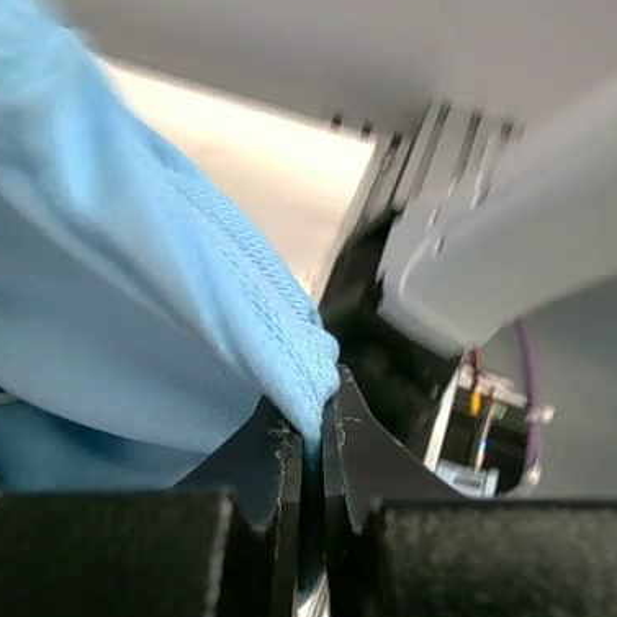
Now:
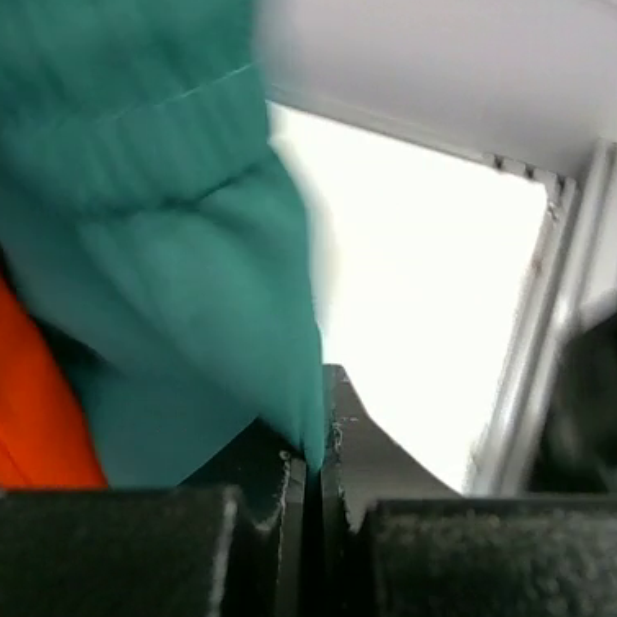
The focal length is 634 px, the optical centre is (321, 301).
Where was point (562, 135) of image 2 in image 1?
[396, 91]
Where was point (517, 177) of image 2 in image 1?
[351, 134]
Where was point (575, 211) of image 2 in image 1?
[403, 164]
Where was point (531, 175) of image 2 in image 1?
[367, 132]
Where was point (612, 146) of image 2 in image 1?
[447, 103]
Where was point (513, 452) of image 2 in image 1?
hidden
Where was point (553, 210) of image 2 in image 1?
[382, 164]
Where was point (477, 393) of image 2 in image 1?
hidden
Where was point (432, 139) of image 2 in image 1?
[276, 98]
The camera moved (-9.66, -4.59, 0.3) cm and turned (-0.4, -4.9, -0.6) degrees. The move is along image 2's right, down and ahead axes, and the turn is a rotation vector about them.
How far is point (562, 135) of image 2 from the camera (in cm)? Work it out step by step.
Match in image 1: (396, 91)
Lens distortion: small
With the camera's turn undone = (396, 91) rotated by (0.4, 4.9, 0.6) degrees = (454, 84)
Shift in x = 454 − 562 = -108 px
Pixels from centre = 454 − 321 = 133 px
Depth = (focal length × move right − pixels from centre × move ahead) / shift = (634 × (-9.66) − 133 × 0.3) / (-108) = (-6124.44 − 39.9) / (-108) = -6164.34 / (-108) = 57.1 cm
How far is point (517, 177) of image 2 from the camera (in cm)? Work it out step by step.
Match in image 1: (351, 134)
Lens distortion: small
With the camera's turn undone = (351, 134) rotated by (0.4, 4.9, 0.6) degrees = (408, 129)
Shift in x = 408 − 517 = -109 px
Pixels from centre = 408 − 321 = 87 px
Depth = (focal length × move right − pixels from centre × move ahead) / shift = (634 × (-9.66) − 87 × 0.3) / (-109) = (-6124.44 − 26.1) / (-109) = -6150.54 / (-109) = 56.4 cm
